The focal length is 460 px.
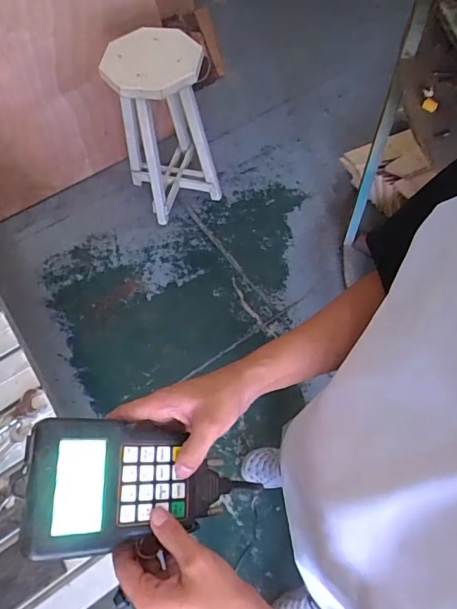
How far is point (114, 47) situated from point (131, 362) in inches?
41.62

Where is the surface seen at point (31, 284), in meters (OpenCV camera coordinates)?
(-0.763, -0.077, 1.778)

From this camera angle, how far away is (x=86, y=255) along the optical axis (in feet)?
6.124

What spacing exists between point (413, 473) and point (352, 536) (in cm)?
11.2

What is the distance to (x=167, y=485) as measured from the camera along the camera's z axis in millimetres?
417

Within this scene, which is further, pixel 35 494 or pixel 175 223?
pixel 175 223

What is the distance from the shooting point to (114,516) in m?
0.385

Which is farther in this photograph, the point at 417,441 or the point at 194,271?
the point at 194,271

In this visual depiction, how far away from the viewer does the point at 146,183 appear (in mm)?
1984

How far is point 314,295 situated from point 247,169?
27.35 inches

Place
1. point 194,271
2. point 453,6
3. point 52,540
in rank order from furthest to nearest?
point 194,271
point 453,6
point 52,540

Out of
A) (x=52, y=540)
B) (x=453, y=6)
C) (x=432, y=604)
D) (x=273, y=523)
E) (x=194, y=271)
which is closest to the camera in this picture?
(x=432, y=604)

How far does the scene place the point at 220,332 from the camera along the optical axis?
168.6 cm

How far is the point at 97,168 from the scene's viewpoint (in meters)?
1.999

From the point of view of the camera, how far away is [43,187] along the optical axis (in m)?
1.965

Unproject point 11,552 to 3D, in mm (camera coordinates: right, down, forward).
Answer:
(-336, 384, 707)

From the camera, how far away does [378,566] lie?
0.364m

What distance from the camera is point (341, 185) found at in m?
2.022

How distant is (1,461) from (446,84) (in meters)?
1.210

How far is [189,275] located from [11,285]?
2.220 feet

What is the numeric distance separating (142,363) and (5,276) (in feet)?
2.103

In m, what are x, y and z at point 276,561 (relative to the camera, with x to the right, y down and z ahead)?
(0.140, 0.749, 1.337)
